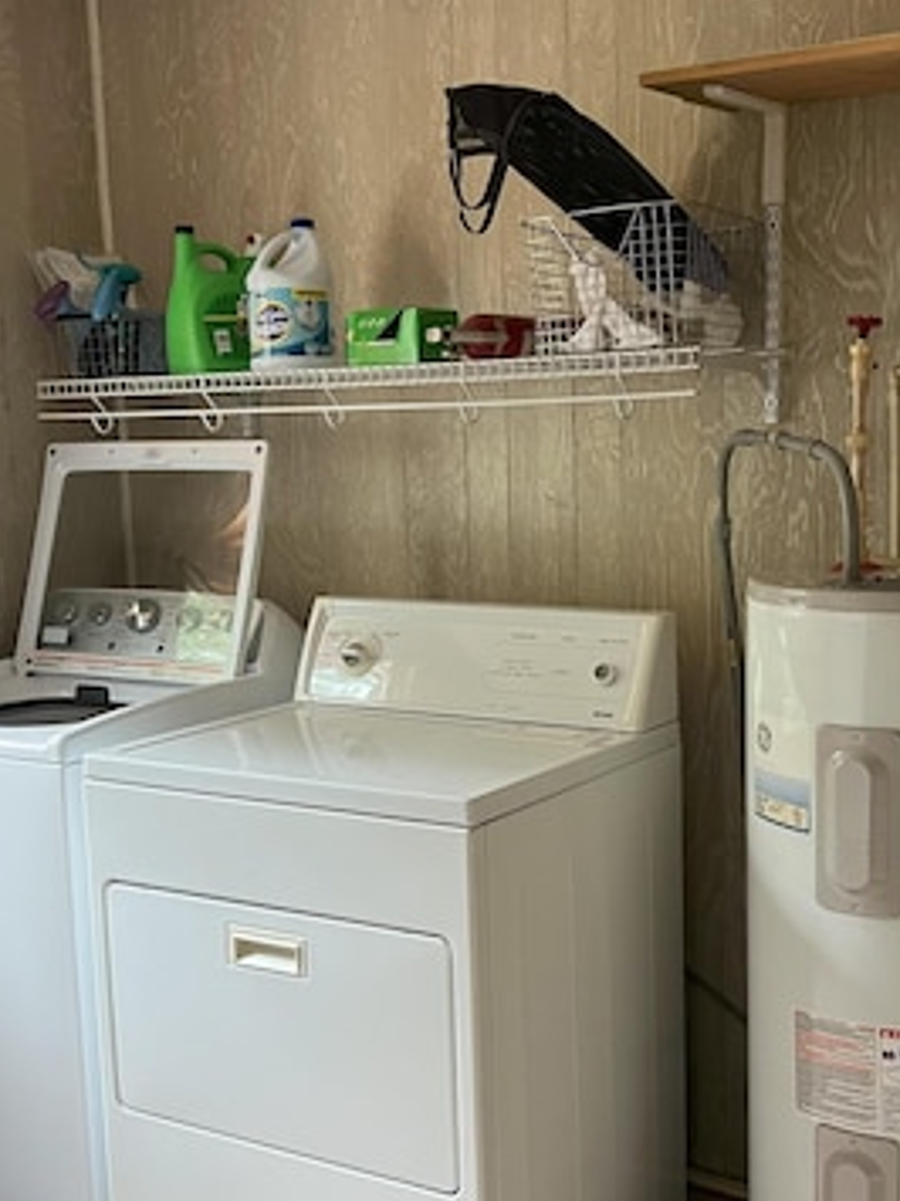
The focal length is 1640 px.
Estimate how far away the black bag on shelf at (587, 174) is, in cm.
229.7
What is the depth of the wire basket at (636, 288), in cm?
237.9
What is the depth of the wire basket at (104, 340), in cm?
298.2
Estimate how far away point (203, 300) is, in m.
2.865
